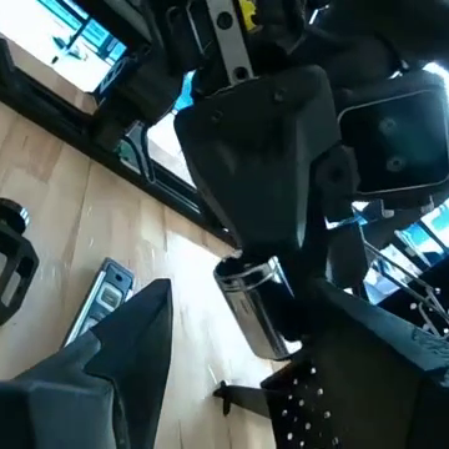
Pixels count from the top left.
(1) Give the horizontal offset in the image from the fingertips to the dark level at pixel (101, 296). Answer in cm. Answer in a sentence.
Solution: Lining my fingers up with the dark level at pixel (101, 296) takes a sideways move of 10.9 cm left.
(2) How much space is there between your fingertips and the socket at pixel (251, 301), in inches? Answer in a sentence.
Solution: Measured at the fingertips, my distance to the socket at pixel (251, 301) is 0.2 in.
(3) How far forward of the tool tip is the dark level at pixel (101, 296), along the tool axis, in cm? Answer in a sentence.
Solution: Looking down the gripper's axis, the fingertips are behind the dark level at pixel (101, 296) by 24.5 cm.
